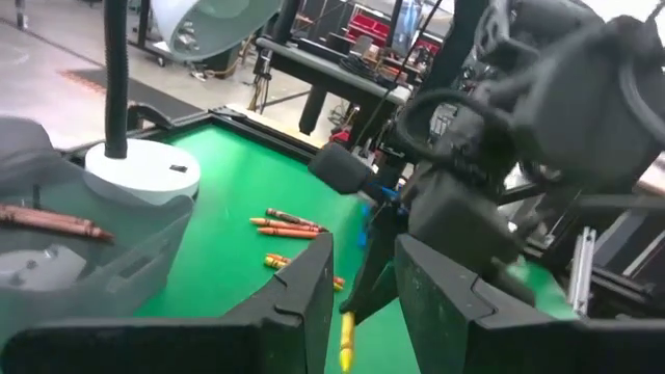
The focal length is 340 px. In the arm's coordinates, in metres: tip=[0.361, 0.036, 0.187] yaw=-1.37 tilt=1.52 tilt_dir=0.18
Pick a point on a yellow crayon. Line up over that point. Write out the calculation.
Yellow crayon: at (347, 317)
Going straight down, the gripper lands: below the image
Offset right in the image ≈ 0.042 m
Offset up in the image ≈ 0.102 m
Image right, in the arm's axes = (cos(yaw), sin(yaw)) = (cos(-1.37), sin(-1.37)) = (0.199, -0.980)
Image up, in the arm's axes = (-sin(yaw), cos(yaw)) = (0.980, 0.199)
Move = offset right · image right + offset up · image up = 0.042 · (0.199, -0.980) + 0.102 · (0.980, 0.199) = (0.108, -0.021) m
Target = tip + move = (0.361, 0.036) + (0.108, -0.021) = (0.469, 0.015) m
Distance to move = √(0.108² + (-0.021)²) = 0.110 m
Lined up already (within 0.02 m)? 0.110 ≥ 0.02, so no
